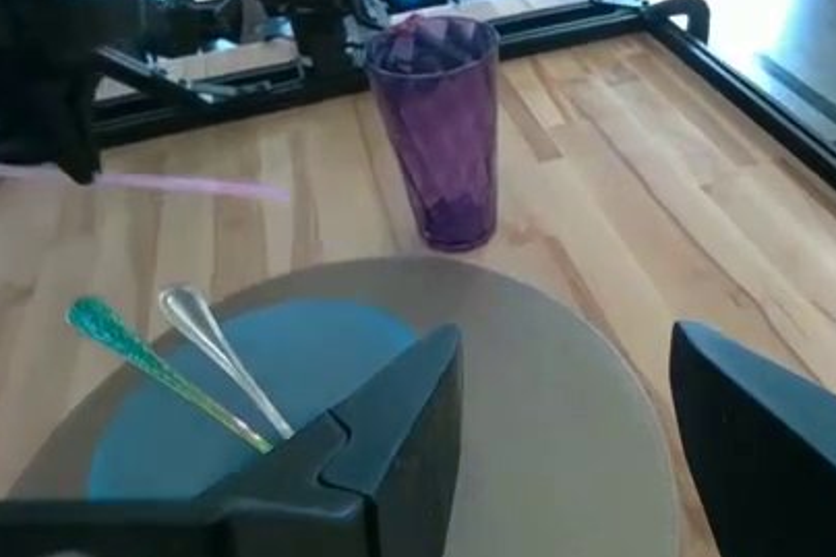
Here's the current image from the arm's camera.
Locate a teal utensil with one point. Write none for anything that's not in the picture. (164, 373)
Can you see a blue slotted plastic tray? no
